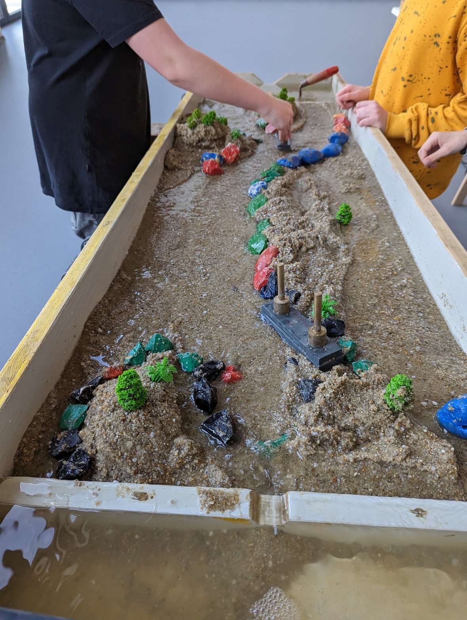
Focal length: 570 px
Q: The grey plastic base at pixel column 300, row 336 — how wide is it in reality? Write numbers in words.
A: forty-four millimetres
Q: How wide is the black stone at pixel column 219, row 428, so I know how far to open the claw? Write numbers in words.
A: forty-two millimetres
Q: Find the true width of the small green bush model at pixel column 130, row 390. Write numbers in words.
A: thirty-three millimetres
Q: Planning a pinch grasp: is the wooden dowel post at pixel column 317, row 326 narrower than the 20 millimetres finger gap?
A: yes
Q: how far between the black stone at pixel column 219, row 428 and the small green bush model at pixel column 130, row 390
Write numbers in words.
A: one hundred thirteen millimetres
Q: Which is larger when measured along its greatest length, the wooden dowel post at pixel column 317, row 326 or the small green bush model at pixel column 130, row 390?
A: the wooden dowel post
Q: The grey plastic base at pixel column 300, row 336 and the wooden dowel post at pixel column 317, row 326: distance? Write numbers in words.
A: forty-five millimetres
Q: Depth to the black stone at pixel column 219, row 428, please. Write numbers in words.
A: six hundred sixty-nine millimetres
